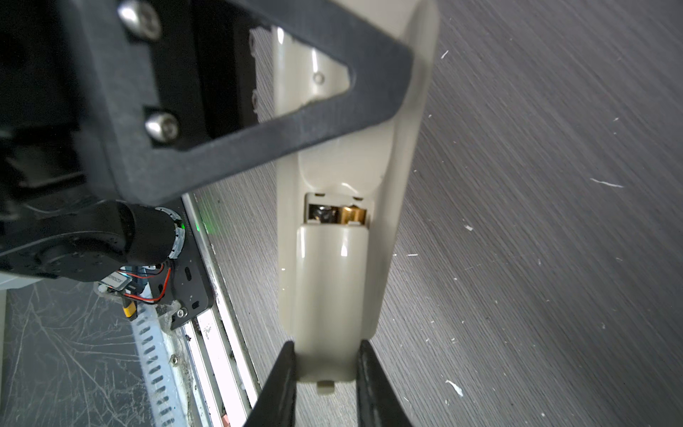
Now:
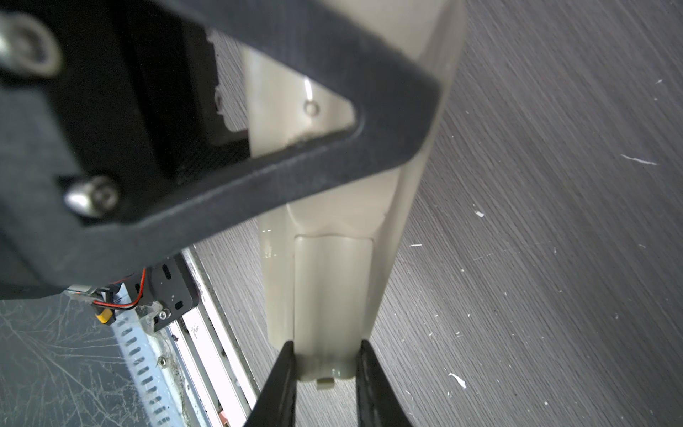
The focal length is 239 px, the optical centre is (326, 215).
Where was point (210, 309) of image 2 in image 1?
[223, 311]
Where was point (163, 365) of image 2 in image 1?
[175, 363]
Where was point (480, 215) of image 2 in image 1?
[469, 228]
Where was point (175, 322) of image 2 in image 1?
[190, 323]
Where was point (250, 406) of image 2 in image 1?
[252, 407]
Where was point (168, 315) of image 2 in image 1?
[184, 314]
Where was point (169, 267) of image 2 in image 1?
[191, 270]
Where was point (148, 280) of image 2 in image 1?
[171, 281]
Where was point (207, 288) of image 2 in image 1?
[222, 291]
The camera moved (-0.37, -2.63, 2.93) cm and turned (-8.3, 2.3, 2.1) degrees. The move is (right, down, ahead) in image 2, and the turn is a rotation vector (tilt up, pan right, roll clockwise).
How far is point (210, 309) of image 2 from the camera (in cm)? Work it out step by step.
Same point in image 1: (223, 311)
Lens distortion: small
Corrected for the turn = (223, 311) rotated by (8.3, -2.3, -2.1) degrees = (219, 278)
Parallax in y = 278 - 309 = -31 px
Pixels from centre = 278 - 215 = 63 px
Depth = (focal length * move down - pixels from centre * move ahead) / parallax = (239 * (-2.63) - 63 * 2.93) / (-31) = (-628.57 - 184.59) / (-31) = -813.16 / (-31) = 26.2 cm
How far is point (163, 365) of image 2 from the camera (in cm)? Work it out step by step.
Same point in image 1: (175, 363)
Lens distortion: small, but non-square pixels can throw off triangulation
Depth ~ 25.8 cm
